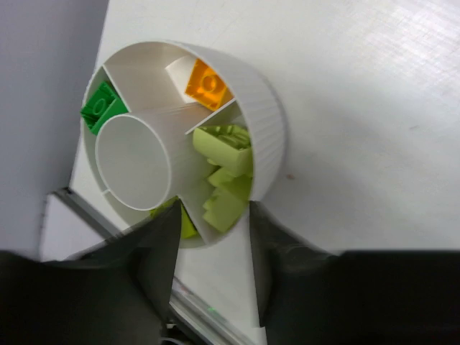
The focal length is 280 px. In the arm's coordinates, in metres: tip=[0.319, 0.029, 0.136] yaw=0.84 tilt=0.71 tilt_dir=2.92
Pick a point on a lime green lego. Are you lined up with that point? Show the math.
Lime green lego: at (226, 144)
Going straight down, the gripper lands at: (240, 185)
Gap right in the image ≈ -0.003 m
Gap up in the image ≈ 0.029 m
Image right, in the arm's axes = (cos(yaw), sin(yaw)) = (cos(0.84), sin(0.84)) = (0.667, 0.745)
Image up, in the arm's axes = (-sin(yaw), cos(yaw)) = (-0.745, 0.667)
Move = gap right × image right + gap up × image up = -0.003 × (0.667, 0.745) + 0.029 × (-0.745, 0.667) = (-0.024, 0.017) m
Target = tip + move = (0.319, 0.029) + (-0.024, 0.017) = (0.295, 0.046) m
Length of the move = √((-0.024)² + 0.017²) = 0.029 m
Lined up (within 0.02 m)? 0.029 ≥ 0.02, so no
